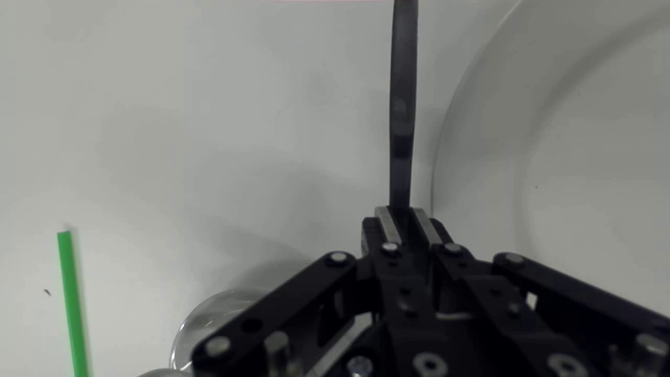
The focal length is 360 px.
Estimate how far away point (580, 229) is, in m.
0.180
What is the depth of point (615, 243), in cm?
17.7
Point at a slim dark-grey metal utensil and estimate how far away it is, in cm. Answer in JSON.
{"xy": [403, 89], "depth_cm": 15.8}
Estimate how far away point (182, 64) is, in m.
0.237
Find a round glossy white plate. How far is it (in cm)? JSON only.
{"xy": [487, 131], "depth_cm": 17.8}
